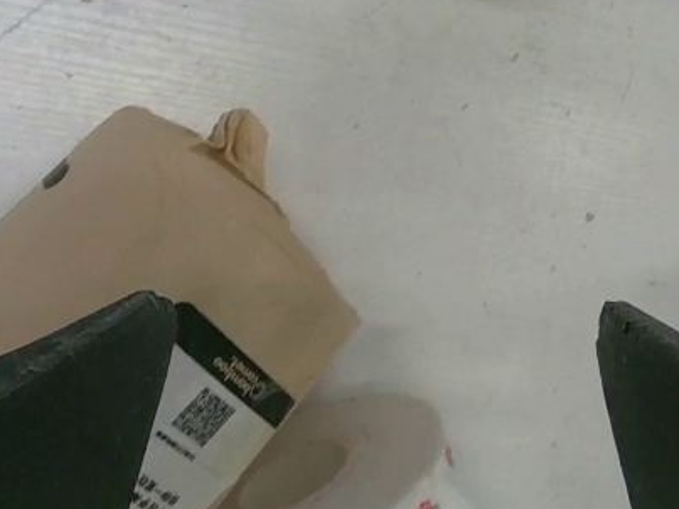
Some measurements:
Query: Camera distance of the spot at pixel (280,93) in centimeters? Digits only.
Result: 30.1
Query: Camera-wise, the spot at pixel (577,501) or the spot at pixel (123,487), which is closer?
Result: spot at pixel (123,487)
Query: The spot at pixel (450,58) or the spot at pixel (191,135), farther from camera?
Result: spot at pixel (450,58)
